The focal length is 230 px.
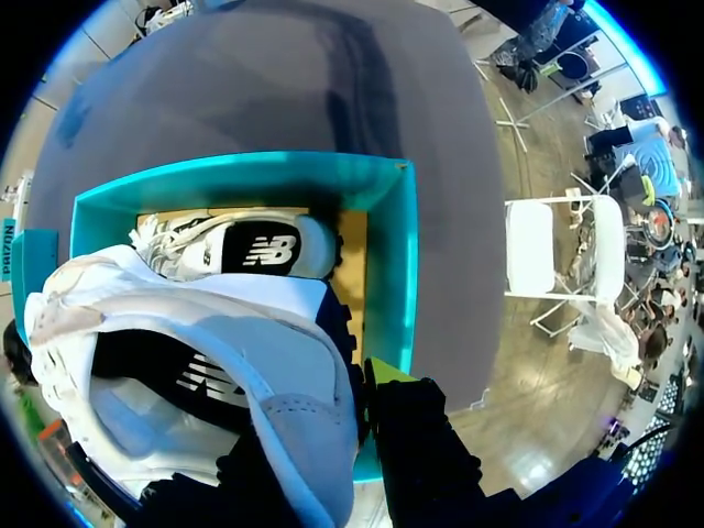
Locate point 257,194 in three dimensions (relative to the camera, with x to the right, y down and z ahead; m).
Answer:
(-0.094, -0.077, 0.215)

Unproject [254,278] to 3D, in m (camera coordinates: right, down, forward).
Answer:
(-0.051, 0.005, 0.118)

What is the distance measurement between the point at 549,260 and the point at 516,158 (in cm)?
88.4

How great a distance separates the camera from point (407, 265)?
15.4cm

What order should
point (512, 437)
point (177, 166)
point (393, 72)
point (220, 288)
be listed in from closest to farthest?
1. point (220, 288)
2. point (177, 166)
3. point (393, 72)
4. point (512, 437)

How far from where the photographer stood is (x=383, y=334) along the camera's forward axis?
20.8 centimetres

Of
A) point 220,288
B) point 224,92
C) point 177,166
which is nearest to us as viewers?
point 220,288

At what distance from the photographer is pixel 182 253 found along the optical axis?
0.175 meters

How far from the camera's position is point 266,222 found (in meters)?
0.206

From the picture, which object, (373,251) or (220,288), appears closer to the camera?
(220,288)

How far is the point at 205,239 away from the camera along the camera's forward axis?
0.169 m

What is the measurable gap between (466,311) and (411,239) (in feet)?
0.754

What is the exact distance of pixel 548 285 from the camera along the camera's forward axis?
751 millimetres

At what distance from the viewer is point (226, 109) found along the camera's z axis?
0.846ft

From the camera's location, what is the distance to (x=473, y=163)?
30.8cm

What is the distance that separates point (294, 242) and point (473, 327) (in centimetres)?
29.2

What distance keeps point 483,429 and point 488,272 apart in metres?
1.742

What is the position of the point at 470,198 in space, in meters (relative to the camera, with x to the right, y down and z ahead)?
(0.183, -0.108, 0.310)

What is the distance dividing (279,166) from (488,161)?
347 mm

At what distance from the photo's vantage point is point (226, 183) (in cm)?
17.4

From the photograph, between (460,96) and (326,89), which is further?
(460,96)

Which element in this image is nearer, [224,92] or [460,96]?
[224,92]
